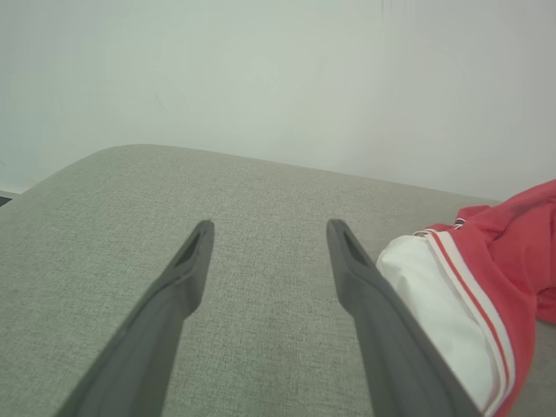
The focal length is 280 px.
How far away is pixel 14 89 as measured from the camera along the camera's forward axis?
57.9 centimetres

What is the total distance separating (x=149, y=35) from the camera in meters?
0.518

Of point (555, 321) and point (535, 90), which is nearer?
point (555, 321)

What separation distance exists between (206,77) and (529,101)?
0.610 m

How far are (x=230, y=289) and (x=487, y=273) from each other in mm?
170

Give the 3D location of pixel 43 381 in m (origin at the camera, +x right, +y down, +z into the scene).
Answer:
(-0.132, 0.098, 0.142)

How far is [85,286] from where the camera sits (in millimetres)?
196

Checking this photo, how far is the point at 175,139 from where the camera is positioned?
609 mm

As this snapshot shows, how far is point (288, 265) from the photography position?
0.237 m

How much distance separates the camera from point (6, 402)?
13.1cm

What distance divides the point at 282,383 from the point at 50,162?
0.784m

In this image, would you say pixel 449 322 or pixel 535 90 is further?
pixel 535 90

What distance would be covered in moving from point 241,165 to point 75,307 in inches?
10.98

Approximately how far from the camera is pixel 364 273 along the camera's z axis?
0.264ft

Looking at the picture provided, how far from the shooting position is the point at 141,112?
586mm

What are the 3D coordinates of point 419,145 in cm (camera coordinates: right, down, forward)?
(28.4, -12.8, 57.6)

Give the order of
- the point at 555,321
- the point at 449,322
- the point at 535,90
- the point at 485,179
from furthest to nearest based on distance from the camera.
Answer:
the point at 485,179 → the point at 535,90 → the point at 555,321 → the point at 449,322

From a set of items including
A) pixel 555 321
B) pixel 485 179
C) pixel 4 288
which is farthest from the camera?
pixel 485 179

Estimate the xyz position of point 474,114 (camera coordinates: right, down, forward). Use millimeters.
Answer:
(374, -178, 541)

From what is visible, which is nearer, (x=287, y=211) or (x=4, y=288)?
(x=4, y=288)

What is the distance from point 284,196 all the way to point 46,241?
238 millimetres

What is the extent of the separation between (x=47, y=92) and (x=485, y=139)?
91.8 cm

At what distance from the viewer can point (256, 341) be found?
0.180 metres
